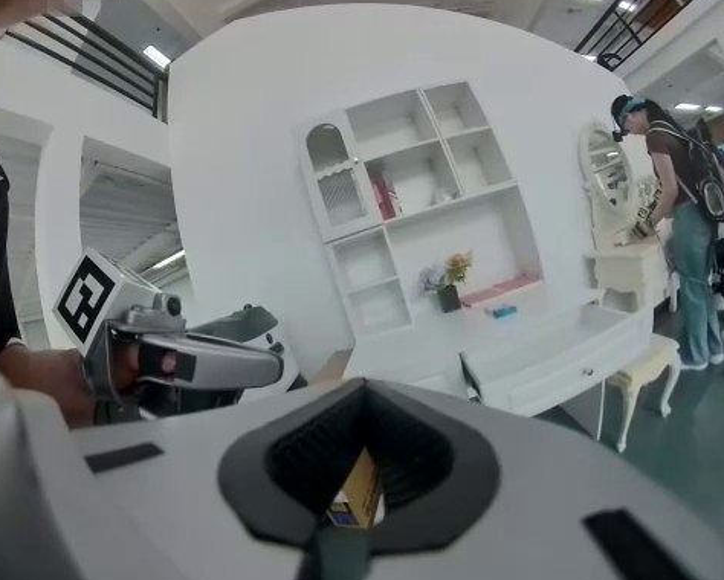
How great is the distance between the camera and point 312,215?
1.31 meters

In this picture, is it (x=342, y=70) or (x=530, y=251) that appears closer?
(x=530, y=251)

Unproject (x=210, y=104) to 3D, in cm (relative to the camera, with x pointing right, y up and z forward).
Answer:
(-122.0, 142.3, 128.9)

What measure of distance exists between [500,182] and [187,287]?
354.2 cm

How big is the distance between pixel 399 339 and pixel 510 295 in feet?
1.94

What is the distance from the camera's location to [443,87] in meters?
0.92

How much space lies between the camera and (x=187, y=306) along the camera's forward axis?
265.2cm

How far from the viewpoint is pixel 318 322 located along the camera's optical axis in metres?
1.39

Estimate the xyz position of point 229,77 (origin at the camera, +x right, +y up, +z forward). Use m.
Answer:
(-1.071, 1.644, 1.234)

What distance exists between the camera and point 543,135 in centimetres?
105.9

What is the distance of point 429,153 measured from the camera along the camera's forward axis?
109.0cm

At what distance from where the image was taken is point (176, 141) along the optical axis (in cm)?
137.8

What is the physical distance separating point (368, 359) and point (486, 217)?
103.1cm

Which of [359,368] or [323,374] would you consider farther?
[323,374]

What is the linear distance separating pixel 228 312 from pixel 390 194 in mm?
1300

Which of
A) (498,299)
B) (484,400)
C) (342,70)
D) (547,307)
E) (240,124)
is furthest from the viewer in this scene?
(240,124)

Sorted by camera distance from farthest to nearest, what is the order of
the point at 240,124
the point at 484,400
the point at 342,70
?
the point at 240,124
the point at 342,70
the point at 484,400

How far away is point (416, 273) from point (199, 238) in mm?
1513

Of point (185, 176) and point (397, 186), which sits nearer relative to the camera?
point (397, 186)

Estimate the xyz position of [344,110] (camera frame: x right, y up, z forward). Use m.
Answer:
(-0.098, 0.911, 0.973)

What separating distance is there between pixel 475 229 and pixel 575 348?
920 millimetres

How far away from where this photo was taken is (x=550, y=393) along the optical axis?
1.557 feet

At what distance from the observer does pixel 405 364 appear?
0.76 m
